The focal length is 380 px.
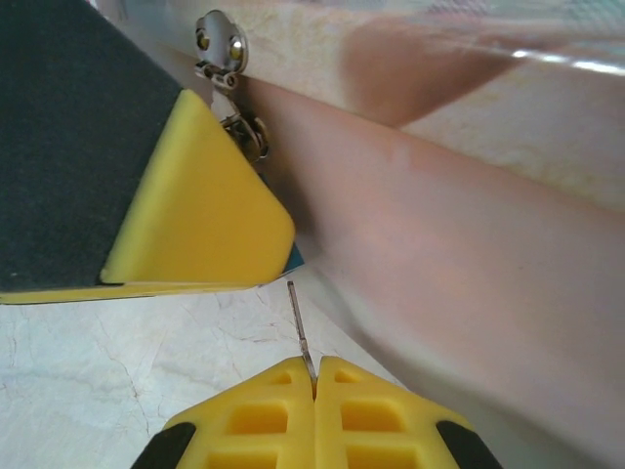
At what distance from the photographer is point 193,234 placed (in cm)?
6.7

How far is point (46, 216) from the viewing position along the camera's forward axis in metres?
0.056

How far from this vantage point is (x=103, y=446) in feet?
0.678

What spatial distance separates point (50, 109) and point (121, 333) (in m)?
0.221

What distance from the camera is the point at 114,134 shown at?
0.200ft

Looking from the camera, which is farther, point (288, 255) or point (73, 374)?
point (73, 374)

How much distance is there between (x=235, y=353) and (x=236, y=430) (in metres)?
0.141

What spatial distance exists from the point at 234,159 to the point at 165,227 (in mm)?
18

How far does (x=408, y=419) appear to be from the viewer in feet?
0.213

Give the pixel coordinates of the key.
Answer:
(300, 327)

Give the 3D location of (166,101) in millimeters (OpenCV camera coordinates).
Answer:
(-24, -23, 65)

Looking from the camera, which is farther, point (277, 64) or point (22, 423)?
point (22, 423)

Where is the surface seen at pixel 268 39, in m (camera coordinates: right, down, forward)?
(-0.007, -0.036, 0.071)

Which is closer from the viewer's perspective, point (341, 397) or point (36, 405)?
point (341, 397)

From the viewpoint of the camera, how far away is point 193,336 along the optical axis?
0.224 metres

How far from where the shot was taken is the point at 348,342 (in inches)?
7.35

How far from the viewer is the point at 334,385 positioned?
0.077m

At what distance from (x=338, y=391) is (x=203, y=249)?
37mm
